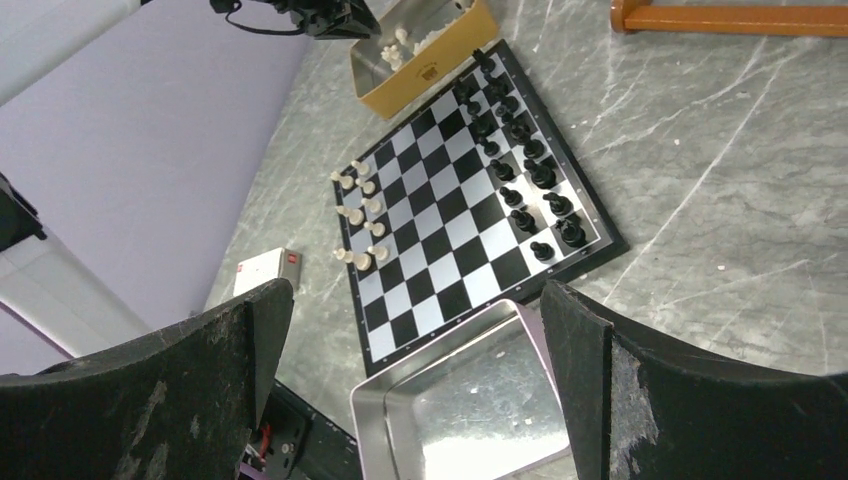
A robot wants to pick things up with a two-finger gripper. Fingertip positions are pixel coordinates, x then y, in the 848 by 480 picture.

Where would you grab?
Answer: [[517, 158], [537, 126]]

